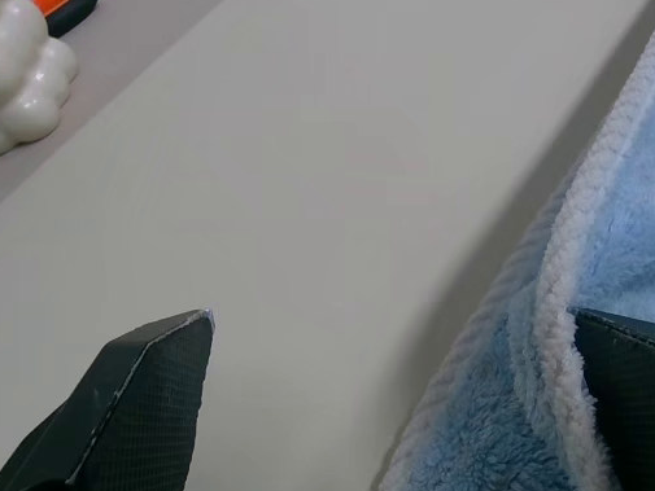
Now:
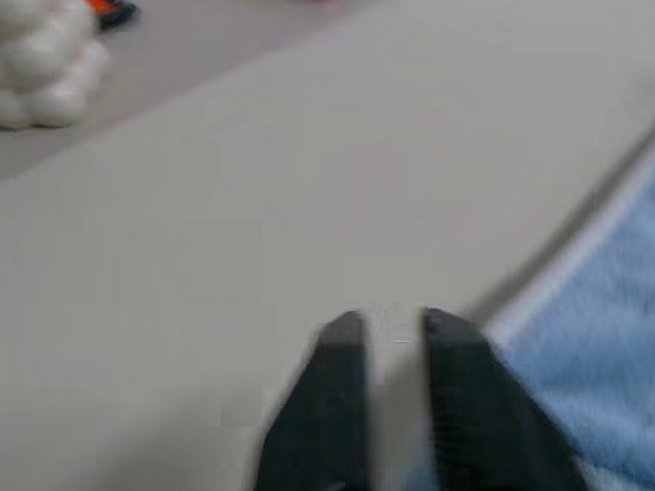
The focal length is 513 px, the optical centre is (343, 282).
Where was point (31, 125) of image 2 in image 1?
[14, 144]
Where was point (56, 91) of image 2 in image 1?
[22, 102]
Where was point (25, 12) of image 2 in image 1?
out of view
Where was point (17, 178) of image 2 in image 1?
[3, 203]
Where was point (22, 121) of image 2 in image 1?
[3, 143]
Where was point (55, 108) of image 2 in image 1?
[26, 120]
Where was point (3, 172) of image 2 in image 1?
out of view
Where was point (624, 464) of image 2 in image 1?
out of view
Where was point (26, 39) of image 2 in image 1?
out of view
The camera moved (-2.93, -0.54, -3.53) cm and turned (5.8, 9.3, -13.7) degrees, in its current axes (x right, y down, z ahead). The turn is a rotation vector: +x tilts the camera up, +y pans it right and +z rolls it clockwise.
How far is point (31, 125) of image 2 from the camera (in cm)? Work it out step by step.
Match in image 1: (14, 144)
Lens distortion: small
With the camera's turn undone = (14, 144) rotated by (-5.8, -9.3, 13.7) degrees = (-62, 95)
Parallax in x = -62 − 31 = -93 px
Pixels from centre = -62 − 343 = -405 px
Depth = (focal length × move right − pixels from centre × move ahead) / parallax = (513 × (-2.93) − (-405) × (-3.53)) / (-93) = (-1503.09 − 1429.65) / (-93) = -2932.74 / (-93) = 31.5 cm
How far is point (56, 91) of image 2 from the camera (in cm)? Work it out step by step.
Match in image 1: (22, 102)
Lens distortion: small
With the camera's turn undone = (22, 102) rotated by (-5.8, -9.3, 13.7) degrees = (-38, 55)
Parallax in x = -38 − 56 = -94 px
Pixels from centre = -38 − 343 = -381 px
Depth = (focal length × move right − pixels from centre × move ahead) / parallax = (513 × (-2.93) − (-381) × (-3.53)) / (-94) = (-1503.09 − 1344.93) / (-94) = -2848.02 / (-94) = 30.3 cm
